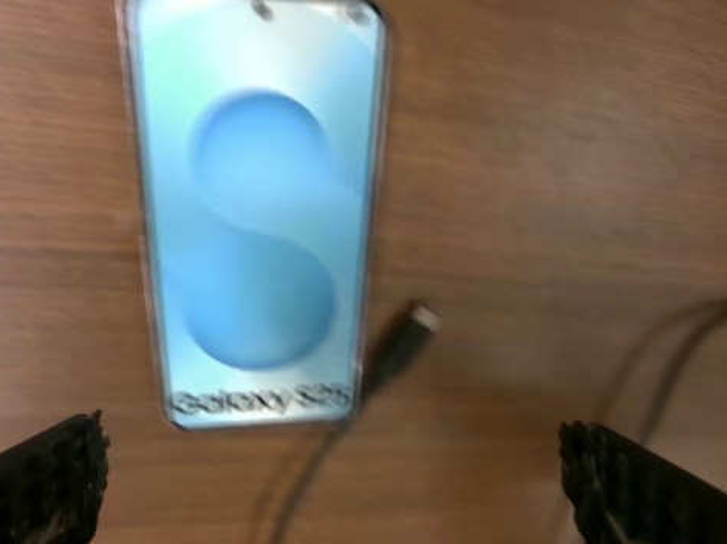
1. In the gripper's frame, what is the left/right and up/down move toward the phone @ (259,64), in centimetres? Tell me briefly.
Move the gripper 2.3 centimetres left and 6.2 centimetres up.
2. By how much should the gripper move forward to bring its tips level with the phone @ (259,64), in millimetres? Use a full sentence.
Along where the gripper points, the separation between its tips and the phone @ (259,64) is 79 millimetres.
